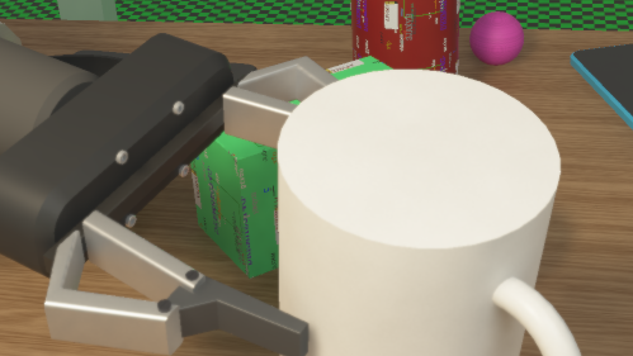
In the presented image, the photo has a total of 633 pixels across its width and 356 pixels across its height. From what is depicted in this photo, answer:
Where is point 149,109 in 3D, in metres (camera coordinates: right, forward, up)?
(-0.062, 0.386, 0.025)

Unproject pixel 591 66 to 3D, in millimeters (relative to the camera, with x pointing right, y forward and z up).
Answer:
(198, 766, 80)

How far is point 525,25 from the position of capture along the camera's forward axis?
273.5cm

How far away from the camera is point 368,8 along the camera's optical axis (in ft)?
2.231

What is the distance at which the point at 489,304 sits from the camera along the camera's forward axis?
12.26 inches

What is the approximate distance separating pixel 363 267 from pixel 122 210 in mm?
113

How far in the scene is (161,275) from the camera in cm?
34.1

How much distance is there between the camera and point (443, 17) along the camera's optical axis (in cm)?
68.1

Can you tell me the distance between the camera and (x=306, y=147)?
32.1 centimetres

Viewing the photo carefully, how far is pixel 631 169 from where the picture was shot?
0.657 meters

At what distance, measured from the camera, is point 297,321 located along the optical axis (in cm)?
32.7

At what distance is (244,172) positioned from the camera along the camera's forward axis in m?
0.543

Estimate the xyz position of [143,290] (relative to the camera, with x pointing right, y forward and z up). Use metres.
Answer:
(-0.058, 0.354, -0.038)
